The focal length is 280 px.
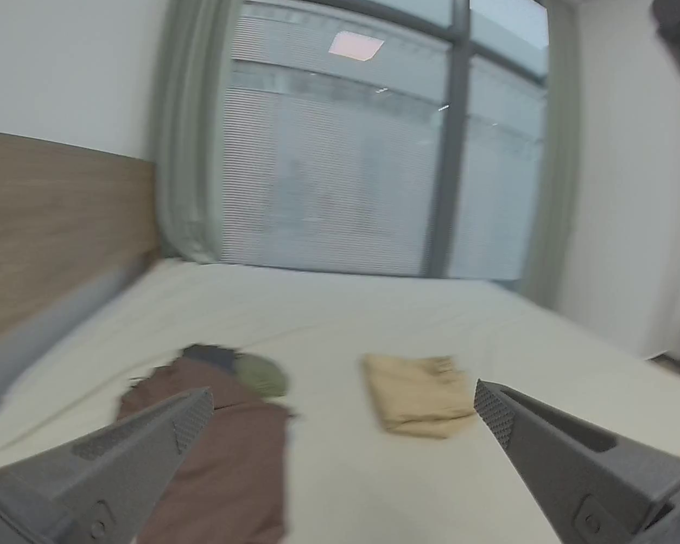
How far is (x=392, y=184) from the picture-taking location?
163.7 centimetres

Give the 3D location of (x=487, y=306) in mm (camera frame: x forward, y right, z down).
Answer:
(1302, 729, 180)

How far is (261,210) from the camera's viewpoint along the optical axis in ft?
4.84

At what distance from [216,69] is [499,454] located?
5.466ft

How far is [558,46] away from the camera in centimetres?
139.0

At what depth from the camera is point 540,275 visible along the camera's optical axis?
1.81 metres

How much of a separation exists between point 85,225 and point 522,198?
95.38 inches

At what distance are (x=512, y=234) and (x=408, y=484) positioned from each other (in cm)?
194.3

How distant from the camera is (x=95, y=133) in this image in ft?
2.17

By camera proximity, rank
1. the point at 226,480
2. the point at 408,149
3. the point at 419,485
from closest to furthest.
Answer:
the point at 226,480, the point at 419,485, the point at 408,149

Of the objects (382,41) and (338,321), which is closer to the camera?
(338,321)

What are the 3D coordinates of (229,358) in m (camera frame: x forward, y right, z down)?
(0.578, -0.237, 0.190)

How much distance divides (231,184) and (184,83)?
557 mm

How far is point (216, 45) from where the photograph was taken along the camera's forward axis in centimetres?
100.9

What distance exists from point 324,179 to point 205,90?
77.0 cm

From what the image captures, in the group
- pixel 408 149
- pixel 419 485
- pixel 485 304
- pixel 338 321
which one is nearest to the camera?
pixel 419 485

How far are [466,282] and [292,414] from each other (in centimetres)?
153.1

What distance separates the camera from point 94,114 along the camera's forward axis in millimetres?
630

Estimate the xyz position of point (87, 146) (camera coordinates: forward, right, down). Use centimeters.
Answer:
(62.3, -77.6, -36.9)

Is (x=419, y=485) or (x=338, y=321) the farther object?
(x=338, y=321)

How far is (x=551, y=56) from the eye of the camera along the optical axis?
1437 millimetres

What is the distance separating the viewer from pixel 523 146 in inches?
67.36

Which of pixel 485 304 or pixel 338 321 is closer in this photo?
pixel 338 321
